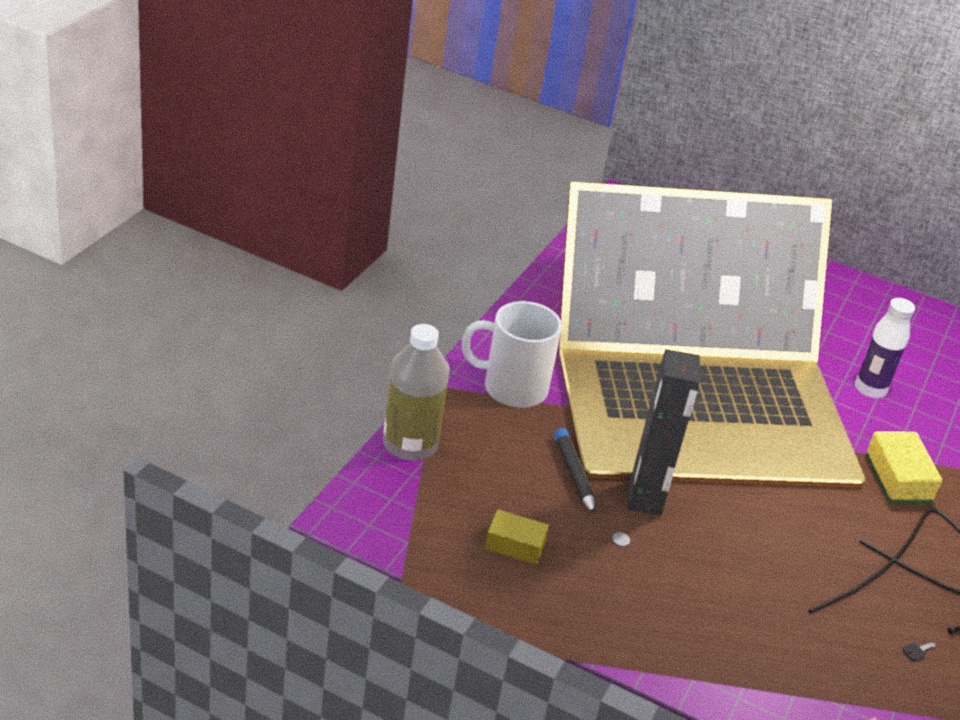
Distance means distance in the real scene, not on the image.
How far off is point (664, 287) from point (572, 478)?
33.2 cm

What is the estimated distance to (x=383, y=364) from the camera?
278.2 cm

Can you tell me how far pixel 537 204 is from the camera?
10.882 feet

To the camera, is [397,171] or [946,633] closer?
[946,633]

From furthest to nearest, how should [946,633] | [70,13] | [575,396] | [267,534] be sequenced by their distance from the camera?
[70,13] > [575,396] > [946,633] > [267,534]

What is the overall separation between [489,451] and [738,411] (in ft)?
1.088

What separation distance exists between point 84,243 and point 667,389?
1.773m

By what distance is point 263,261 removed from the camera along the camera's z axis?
9.844 ft

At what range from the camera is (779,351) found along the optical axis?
187.7 cm

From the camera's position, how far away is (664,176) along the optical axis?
2166 millimetres

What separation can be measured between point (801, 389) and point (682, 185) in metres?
0.460

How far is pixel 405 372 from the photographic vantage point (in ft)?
5.196

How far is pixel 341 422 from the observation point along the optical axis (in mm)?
2633

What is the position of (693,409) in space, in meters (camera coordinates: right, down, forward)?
(0.268, 0.062, 1.773)

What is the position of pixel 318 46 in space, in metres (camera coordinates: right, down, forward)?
(-0.302, -0.587, 2.647)

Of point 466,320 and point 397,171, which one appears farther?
point 397,171

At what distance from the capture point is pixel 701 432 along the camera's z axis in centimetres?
174.0
